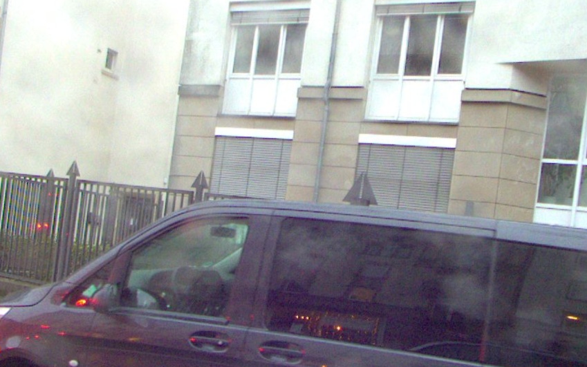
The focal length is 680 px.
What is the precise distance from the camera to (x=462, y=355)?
2.95 meters

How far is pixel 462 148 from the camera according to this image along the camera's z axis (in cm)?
1414

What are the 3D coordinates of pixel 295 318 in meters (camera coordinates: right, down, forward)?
(0.01, 0.65, 3.37)

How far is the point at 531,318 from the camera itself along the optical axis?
9.59 ft

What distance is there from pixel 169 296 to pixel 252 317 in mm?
1202

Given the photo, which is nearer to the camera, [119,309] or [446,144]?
[119,309]

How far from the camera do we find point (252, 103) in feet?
54.9

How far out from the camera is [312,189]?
1550 centimetres

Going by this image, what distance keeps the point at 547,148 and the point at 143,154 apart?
15470 mm

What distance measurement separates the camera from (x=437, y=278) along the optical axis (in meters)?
3.11

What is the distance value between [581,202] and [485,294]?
12.7 m

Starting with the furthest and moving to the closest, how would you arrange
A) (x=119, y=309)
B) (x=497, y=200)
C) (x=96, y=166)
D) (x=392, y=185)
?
(x=96, y=166) > (x=392, y=185) > (x=497, y=200) > (x=119, y=309)

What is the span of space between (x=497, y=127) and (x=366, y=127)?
2.78 m

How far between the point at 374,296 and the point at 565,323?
33.6 inches

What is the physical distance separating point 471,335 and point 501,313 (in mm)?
184

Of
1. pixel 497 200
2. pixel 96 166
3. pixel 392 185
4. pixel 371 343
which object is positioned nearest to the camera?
pixel 371 343

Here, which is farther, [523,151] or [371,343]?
[523,151]

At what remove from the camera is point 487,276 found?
3011mm

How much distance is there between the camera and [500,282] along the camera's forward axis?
2978 millimetres

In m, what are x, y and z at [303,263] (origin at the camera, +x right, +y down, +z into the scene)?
(0.05, 0.39, 3.44)

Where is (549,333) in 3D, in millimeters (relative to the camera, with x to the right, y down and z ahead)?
(1084, 613, 2870)

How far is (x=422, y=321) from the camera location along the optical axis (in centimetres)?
308
